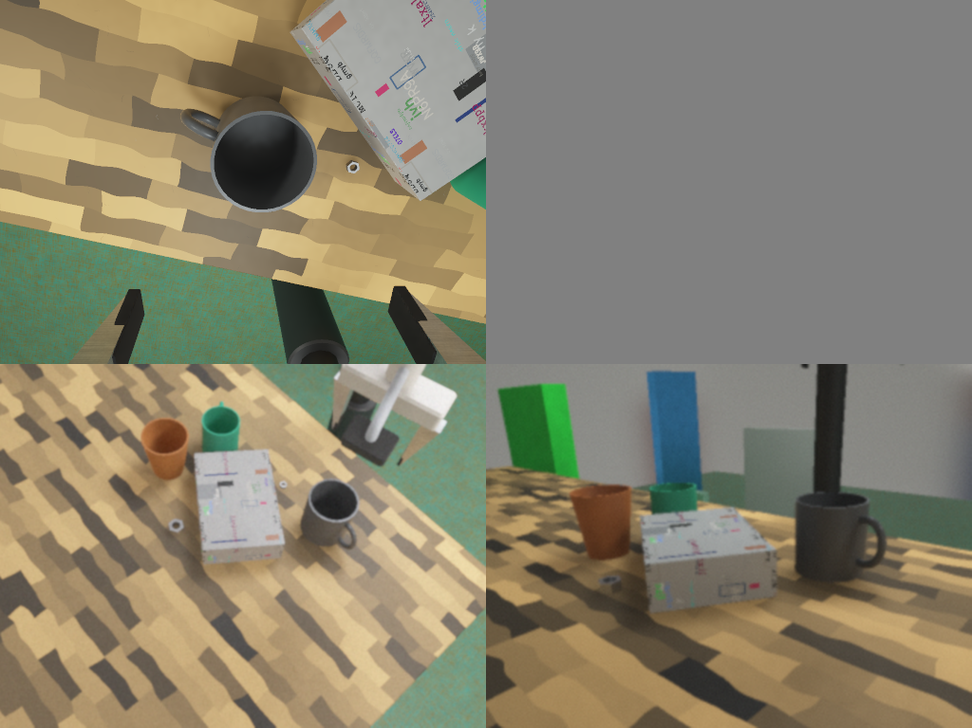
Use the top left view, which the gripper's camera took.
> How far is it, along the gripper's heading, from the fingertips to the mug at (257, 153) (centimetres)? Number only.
24.5
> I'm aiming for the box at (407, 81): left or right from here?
right
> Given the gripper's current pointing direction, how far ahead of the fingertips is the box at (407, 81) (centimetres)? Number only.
19.8
